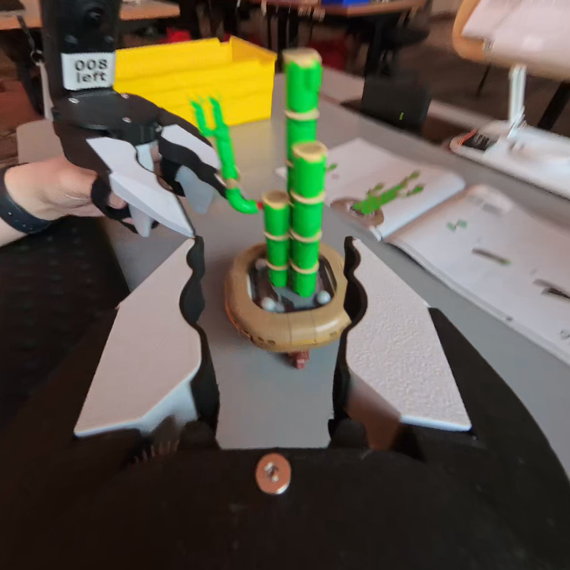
Depth of the spot at 424,62 from the viewer? Round it.

Its depth is about 357 cm.

Estimate, in the real 3D scene, the distance from the spot at 424,62 to the spot at 203,205. Round it.

approx 464 cm

Depth ordering question: the spot at 520,122 in front of the spot at 524,176 relative to the camera? Write 1 for yes and 0 for no.

0

Going by depth from the camera, is the spot at 397,99 the nearer one relative to the spot at 297,262? Write 1 for yes and 0 for no.

0

Please report the distance between the lens and the spot at 77,299. Round it.

Somewhere near 25 cm.

the depth at the spot at 203,205? Round it.

I'd estimate 26 cm.

